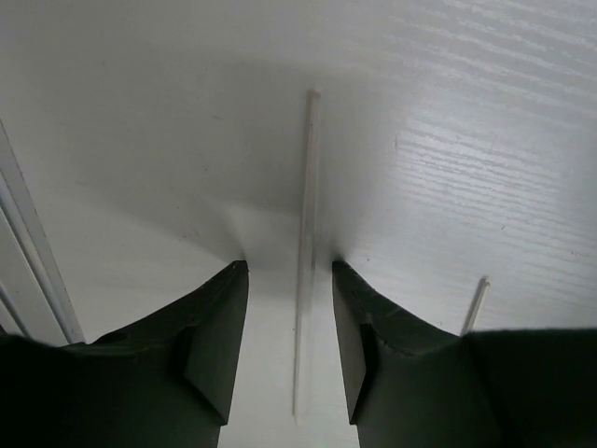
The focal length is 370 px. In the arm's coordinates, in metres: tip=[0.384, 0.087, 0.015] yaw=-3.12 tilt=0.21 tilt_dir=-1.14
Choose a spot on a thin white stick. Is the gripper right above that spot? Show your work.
Thin white stick: at (310, 187)
Going straight down, the gripper lands at: (287, 267)
Gap right in the image ≈ 0.009 m
Gap up in the image ≈ 0.040 m
Image right, in the arm's axes = (cos(yaw), sin(yaw)) = (cos(-3.12), sin(-3.12)) = (-1.000, -0.022)
Image up, in the arm's axes = (-sin(yaw), cos(yaw)) = (0.022, -1.000)
Move = gap right · image right + gap up · image up = 0.009 · (-1.000, -0.022) + 0.040 · (0.022, -1.000) = (-0.008, -0.040) m
Goal = tip + move = (0.384, 0.087) + (-0.008, -0.040) = (0.376, 0.047) m
Distance to move = √((-0.008)² + (-0.040)²) = 0.041 m
Lined up (within 0.02 m)? 0.041 ≥ 0.02, so no
